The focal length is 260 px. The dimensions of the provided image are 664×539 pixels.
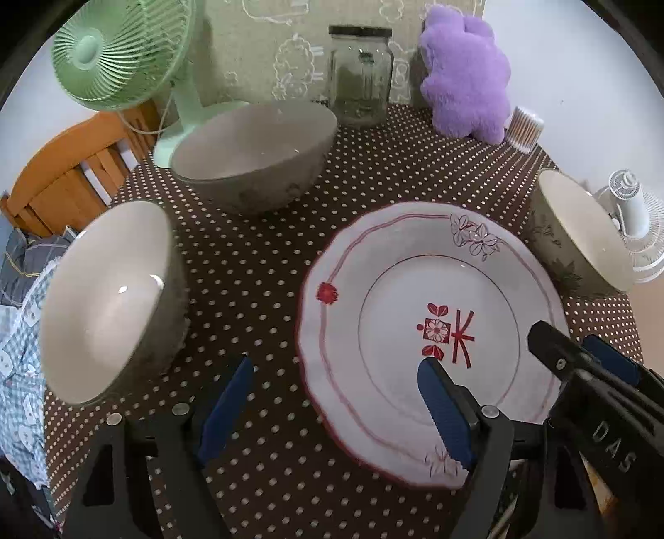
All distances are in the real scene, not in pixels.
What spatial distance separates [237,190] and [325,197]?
9.1cm

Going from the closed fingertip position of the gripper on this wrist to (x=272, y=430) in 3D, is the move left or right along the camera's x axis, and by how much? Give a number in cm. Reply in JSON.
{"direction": "left", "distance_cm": 3.4}

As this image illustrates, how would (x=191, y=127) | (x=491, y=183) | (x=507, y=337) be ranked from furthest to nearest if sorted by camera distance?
(x=191, y=127) > (x=491, y=183) > (x=507, y=337)

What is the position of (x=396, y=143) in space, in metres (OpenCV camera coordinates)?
(0.071, -0.167, 0.255)

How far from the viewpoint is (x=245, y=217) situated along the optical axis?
0.20m

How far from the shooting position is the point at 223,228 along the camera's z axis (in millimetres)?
192

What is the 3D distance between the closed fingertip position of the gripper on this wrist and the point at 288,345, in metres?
0.03

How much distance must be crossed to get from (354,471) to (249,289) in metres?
0.13

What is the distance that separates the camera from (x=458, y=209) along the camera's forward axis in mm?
158

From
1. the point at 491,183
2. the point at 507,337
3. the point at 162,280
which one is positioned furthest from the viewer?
the point at 491,183

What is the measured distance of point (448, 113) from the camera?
24.2 cm

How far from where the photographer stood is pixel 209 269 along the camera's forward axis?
6.82 inches

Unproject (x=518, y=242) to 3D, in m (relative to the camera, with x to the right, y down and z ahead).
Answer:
(0.131, -0.032, 0.146)

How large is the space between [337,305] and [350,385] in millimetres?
42

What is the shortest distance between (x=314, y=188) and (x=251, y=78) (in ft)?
0.91

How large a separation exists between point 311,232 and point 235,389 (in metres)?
0.13

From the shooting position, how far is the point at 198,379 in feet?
0.44

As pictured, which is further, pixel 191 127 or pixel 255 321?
pixel 191 127

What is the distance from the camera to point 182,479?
4.0cm

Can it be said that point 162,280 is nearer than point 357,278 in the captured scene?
Yes

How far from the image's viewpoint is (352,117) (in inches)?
9.99

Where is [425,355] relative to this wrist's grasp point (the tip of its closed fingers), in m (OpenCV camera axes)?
(0.053, 0.005, 0.007)

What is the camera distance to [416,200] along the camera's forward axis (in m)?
0.21

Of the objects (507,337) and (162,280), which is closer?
(162,280)

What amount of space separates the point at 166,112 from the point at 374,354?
46.2cm

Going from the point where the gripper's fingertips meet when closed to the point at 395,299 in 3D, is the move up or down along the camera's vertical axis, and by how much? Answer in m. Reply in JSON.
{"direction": "up", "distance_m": 0.028}

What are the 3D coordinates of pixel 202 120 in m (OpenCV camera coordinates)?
(-0.180, -0.229, 0.257)
